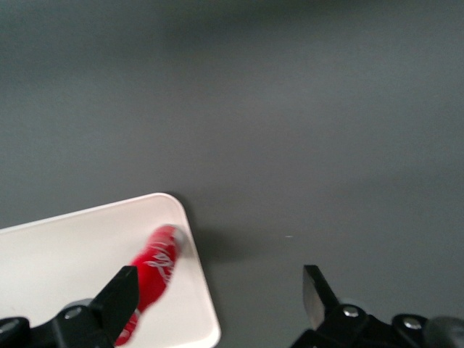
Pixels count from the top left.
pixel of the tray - (x=66, y=254)
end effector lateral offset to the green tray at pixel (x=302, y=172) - Not found.
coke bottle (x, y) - (x=153, y=269)
